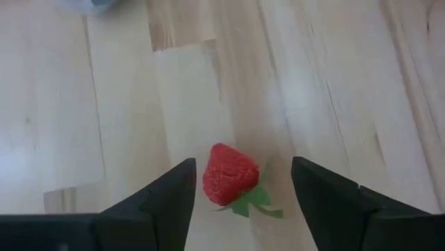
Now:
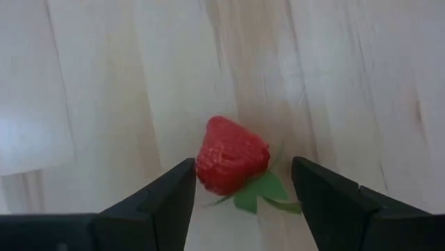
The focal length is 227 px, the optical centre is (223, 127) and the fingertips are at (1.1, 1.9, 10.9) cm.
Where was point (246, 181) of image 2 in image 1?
[241, 193]
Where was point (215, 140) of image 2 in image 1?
[217, 162]
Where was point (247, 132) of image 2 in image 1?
[242, 155]
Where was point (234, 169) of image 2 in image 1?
[232, 183]
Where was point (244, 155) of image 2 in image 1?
[239, 173]
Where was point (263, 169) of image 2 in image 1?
[254, 183]
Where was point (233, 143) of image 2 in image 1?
[231, 163]
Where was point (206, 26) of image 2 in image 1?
[210, 73]
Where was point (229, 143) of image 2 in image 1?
[227, 164]
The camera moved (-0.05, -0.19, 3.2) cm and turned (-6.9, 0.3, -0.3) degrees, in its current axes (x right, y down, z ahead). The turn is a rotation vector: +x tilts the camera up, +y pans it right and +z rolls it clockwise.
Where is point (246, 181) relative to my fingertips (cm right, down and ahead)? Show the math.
Same point in image 1: (241, 193)
Lens distortion: small
Without the rotation = (241, 193) rotated by (6.9, -0.3, 0.3) degrees = (239, 164)
Disparity in y = 164 − 181 = -17 px
Pixels from centre = 164 − 127 = 37 px
Depth = (focal length × move down − pixels from centre × move ahead) / disparity = (227 × (-0.19) − 37 × 3.2) / (-17) = (-43.13 − 118.4) / (-17) = -161.53 / (-17) = 9.5 cm
Right of the camera = (x − centre x) × depth / focal length = (246 − 223) × 9.5 / 227 = 1.0 cm
Down from the camera = (y − centre y) × depth / focal length = (181 − 127) × 9.5 / 227 = 2.3 cm
From the fingertips = (right, down, depth) − fingertips = (1.0, 2.3, 9.5) − (1.1, 1.9, 10.9) = (-0.1, 0.4, -1.4) cm
Between the fingers? yes
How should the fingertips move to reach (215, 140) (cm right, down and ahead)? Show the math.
Same point in image 1: (217, 162)
Lens distortion: small
Without the rotation = (217, 162) rotated by (6.9, -0.3, 0.3) degrees = (216, 134)
Disparity in y = 134 − 140 = -6 px, too small to triangulate
Depth ≈ 9.9 cm
Right of the camera = (x − centre x) × depth / focal length = (215 − 223) × 9.9 / 227 = -0.3 cm
Down from the camera = (y − centre y) × depth / focal length = (140 − 127) × 9.9 / 227 = 0.6 cm
From the fingertips = (right, down, depth) − fingertips = (-0.3, 0.6, 9.9) − (1.1, 1.9, 10.9) = (-1.4, -1.3, -1.0) cm
Between the fingers? maybe
